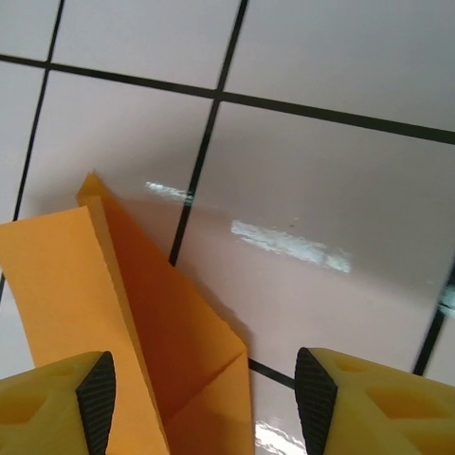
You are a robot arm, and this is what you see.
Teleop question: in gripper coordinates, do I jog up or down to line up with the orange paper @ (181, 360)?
down
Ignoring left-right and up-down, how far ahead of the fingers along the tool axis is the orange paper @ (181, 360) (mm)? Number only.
51
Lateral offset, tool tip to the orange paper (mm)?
left 9
